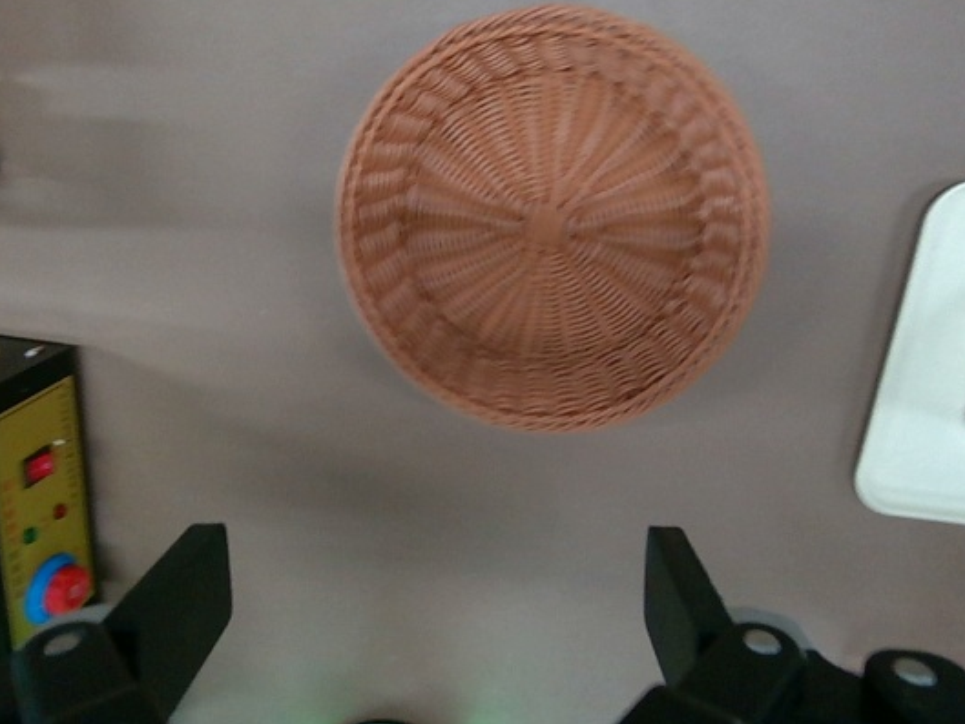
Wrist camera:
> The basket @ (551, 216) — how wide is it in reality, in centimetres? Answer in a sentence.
Width-wise, the basket @ (551, 216) comes in at 29.0 centimetres.
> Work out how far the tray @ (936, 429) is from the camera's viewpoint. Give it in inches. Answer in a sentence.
From the lens, the tray @ (936, 429) is about 21.3 inches away.
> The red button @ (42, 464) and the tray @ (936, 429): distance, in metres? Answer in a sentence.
As the crow flies, the red button @ (42, 464) to the tray @ (936, 429) is 0.716 metres.
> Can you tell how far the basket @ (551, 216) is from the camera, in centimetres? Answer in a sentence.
From the viewpoint of this photo, the basket @ (551, 216) is 51.6 centimetres away.
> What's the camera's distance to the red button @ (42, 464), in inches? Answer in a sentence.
The camera is separated from the red button @ (42, 464) by 22.8 inches.
